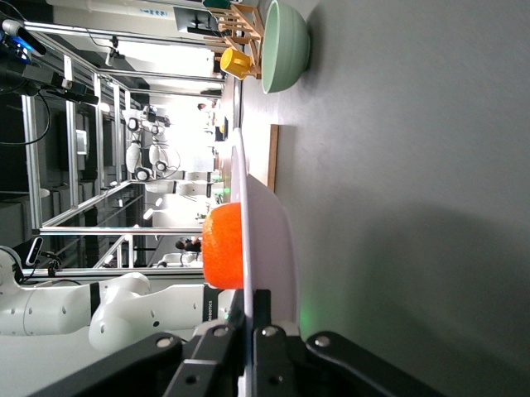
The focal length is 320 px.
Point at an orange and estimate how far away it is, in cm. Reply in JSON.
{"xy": [221, 227], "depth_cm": 21.5}
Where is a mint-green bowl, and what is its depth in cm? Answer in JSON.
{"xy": [286, 40], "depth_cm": 43.2}
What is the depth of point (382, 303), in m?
0.259
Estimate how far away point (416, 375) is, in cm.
21.5
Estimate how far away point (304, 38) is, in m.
0.446
